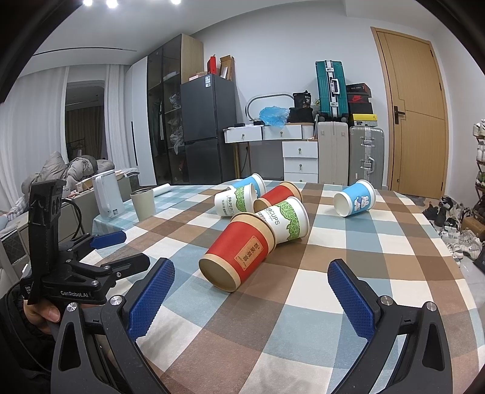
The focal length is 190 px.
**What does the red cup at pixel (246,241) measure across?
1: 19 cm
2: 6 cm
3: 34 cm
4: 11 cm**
2: 6 cm

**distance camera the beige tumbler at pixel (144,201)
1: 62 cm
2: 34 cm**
1: 62 cm

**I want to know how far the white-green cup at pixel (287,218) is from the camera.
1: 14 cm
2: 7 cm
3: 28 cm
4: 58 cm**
3: 28 cm

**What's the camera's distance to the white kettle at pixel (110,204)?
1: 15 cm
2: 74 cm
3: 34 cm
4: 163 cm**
2: 74 cm

